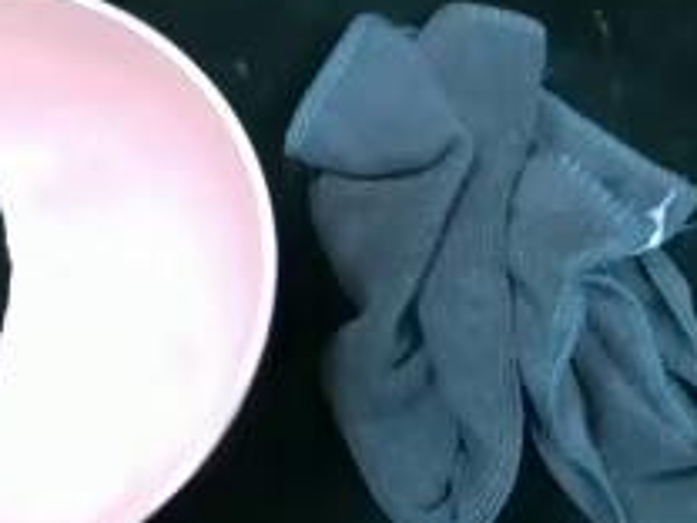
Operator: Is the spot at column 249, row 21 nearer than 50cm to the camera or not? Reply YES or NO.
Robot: YES
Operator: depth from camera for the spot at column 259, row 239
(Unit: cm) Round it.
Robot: Roughly 24cm from the viewpoint.
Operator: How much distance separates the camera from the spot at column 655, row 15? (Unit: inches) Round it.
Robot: Depth: 14in.
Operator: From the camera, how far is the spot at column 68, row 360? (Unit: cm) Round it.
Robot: Approximately 29cm.
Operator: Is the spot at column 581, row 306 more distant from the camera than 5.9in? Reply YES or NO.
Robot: YES
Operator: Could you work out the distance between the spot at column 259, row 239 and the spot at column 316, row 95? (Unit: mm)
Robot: roughly 67mm
